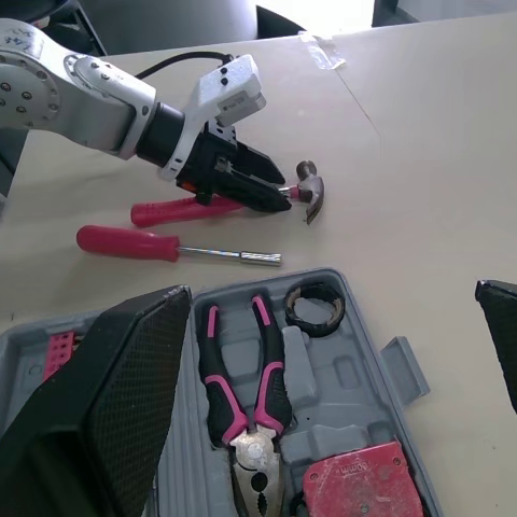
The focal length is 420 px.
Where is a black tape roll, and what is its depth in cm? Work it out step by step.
Pixel: (321, 291)
Edge pixels: (284, 309), (345, 309)
Span in pixels = 345 - 284 = 61 px
Physical span ~ 4.3 cm
Depth = focal length * physical span / span in pixels = 420 * 4.3 / 61 = 29.6 cm
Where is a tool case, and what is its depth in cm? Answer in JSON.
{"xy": [350, 392], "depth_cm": 26.9}
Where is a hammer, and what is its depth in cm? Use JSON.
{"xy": [309, 191], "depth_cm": 41.1}
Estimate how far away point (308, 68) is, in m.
0.630
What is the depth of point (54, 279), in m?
0.366
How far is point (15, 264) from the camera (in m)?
0.377
